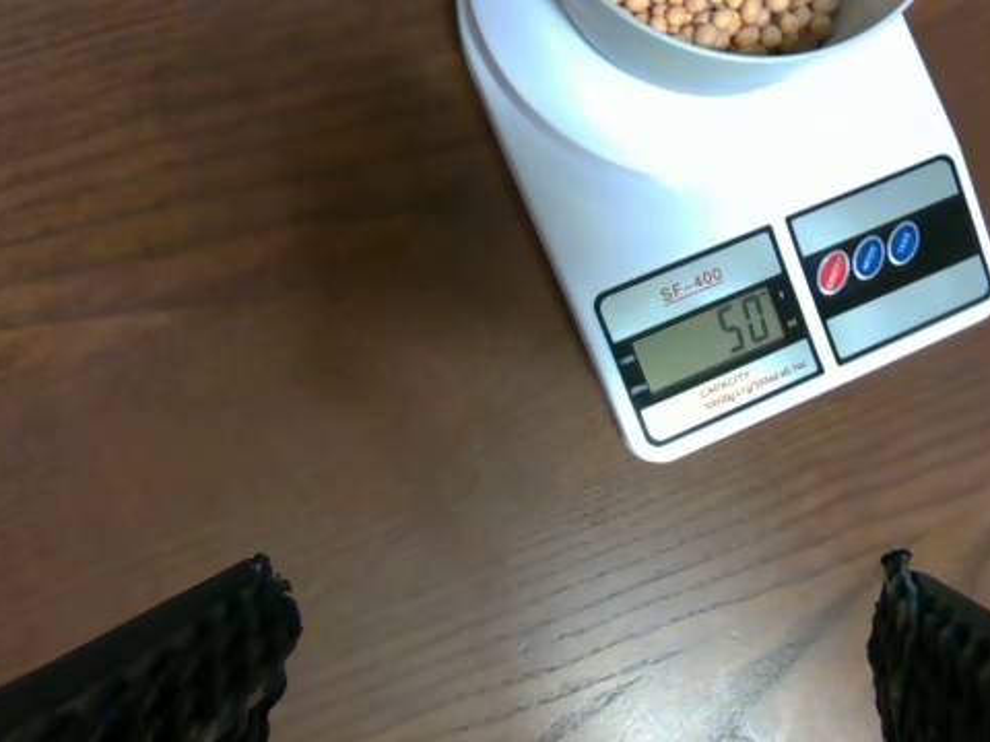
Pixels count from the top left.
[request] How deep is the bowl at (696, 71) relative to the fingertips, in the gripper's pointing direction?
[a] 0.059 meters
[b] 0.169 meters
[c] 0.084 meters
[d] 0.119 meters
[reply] [d]
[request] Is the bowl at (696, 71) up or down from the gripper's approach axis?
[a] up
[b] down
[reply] [a]
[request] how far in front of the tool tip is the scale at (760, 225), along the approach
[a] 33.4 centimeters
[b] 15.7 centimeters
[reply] [b]
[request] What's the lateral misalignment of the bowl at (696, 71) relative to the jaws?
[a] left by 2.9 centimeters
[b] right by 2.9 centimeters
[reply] [b]
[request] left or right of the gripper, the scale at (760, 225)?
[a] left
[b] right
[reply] [b]
